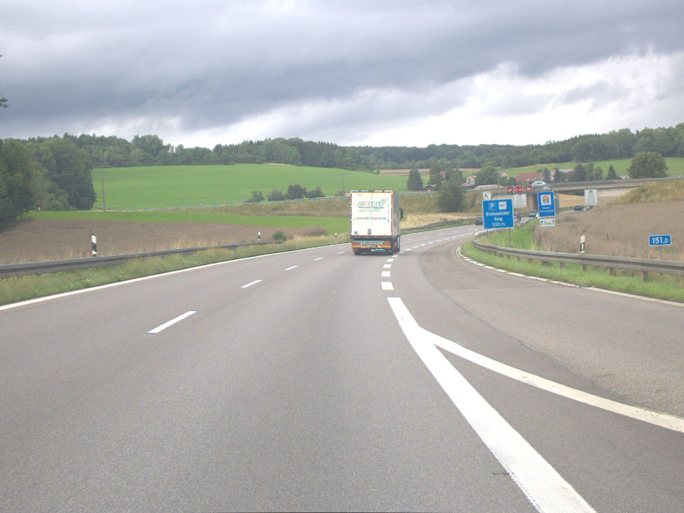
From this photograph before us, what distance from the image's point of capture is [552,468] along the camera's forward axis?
954cm

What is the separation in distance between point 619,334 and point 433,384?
25.0 feet

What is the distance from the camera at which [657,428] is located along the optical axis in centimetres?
1140

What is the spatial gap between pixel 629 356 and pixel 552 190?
34.8m

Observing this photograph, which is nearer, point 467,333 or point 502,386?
point 502,386

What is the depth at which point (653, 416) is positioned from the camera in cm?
1233

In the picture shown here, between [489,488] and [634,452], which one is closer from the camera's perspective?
[489,488]

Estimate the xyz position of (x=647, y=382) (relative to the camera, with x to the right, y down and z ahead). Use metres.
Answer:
(3.13, 1.28, 15.09)

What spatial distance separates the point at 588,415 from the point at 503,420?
83 centimetres

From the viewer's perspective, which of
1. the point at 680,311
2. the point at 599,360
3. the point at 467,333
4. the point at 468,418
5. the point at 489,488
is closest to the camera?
the point at 489,488

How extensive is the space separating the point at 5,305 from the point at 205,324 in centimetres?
626

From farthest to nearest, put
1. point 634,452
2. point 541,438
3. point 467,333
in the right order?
point 467,333 → point 541,438 → point 634,452

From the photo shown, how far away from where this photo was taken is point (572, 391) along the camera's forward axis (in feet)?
46.3

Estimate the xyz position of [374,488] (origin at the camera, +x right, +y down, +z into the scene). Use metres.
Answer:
(0.19, 1.39, 8.82)

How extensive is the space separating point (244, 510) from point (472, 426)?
403 centimetres

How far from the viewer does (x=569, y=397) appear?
13.8m

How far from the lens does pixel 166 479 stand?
353 inches

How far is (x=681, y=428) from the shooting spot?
1155cm

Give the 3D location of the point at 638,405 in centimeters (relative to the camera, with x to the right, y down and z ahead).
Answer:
(265, 132, 1316)

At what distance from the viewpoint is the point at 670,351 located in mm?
18740

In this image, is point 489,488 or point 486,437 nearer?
point 489,488

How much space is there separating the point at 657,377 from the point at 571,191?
124 feet

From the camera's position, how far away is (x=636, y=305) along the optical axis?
2969 cm
